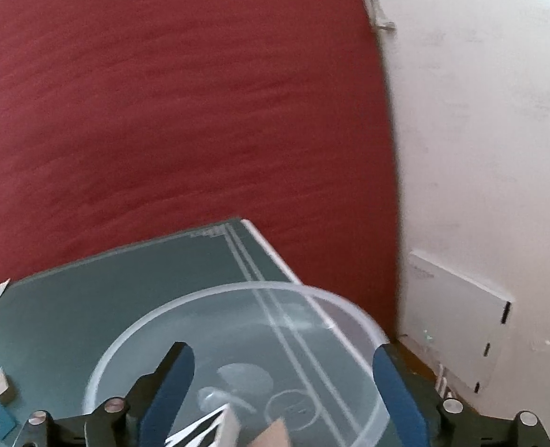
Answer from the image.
1. point x=196, y=229 further from lens than point x=138, y=357
[1] No [2] Yes
[2]
2. How far off is point x=444, y=326 from whoever took this picture?
[1] 492 mm [2] 732 mm
[2]
3. Find how much deeper point x=420, y=124 is than point x=96, y=255 in this image.
[1] 135 mm [2] 267 mm
[1]
4. depth of point x=158, y=265
[1] 453 mm [2] 249 mm
[1]
5. Camera-to-point x=102, y=244 range?
[1] 1126 mm [2] 595 mm
[2]
6. In the actual world, point x=102, y=244 is how far from point x=420, y=124?
[1] 1690 mm [2] 862 mm
[2]
